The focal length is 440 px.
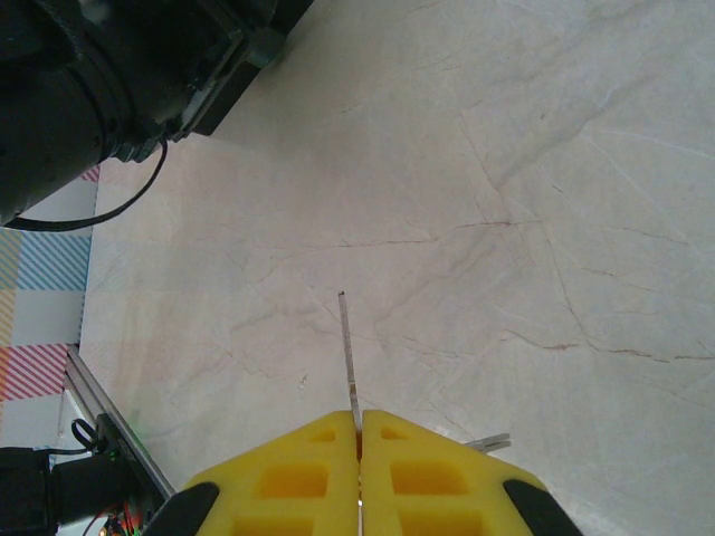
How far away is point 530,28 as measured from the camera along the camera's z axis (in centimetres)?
18.1

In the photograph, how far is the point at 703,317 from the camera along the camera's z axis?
0.448 feet

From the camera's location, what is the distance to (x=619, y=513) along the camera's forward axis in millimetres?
150

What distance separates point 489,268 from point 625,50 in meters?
0.09

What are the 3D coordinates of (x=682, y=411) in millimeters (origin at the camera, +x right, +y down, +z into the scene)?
(106, 46, 139)

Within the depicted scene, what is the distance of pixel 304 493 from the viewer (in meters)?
0.07

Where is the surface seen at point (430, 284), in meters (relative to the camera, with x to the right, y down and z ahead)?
(0.038, 0.007, 0.211)

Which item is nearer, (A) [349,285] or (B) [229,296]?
(A) [349,285]

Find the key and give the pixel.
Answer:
[349,346]

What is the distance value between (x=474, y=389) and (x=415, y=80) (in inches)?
6.04

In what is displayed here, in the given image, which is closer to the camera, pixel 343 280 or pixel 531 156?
pixel 531 156

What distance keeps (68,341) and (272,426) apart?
569 mm

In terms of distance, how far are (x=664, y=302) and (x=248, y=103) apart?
302 millimetres

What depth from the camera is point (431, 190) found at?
0.699 feet

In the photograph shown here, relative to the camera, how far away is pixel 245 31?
20.4 cm

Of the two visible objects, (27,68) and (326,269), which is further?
(326,269)

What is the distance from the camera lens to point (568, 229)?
0.17 metres

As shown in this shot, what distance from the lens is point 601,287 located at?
15.8 cm

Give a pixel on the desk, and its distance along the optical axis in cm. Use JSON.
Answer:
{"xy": [536, 225], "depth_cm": 17.6}
